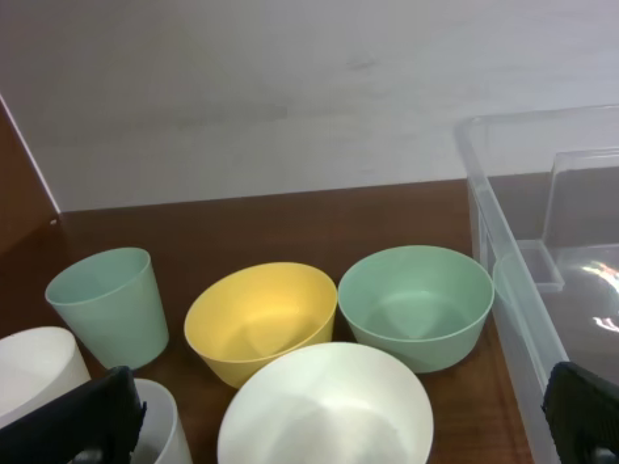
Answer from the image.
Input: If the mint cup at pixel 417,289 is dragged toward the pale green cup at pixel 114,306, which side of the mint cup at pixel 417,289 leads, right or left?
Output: left
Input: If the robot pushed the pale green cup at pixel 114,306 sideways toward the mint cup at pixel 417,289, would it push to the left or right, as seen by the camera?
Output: right
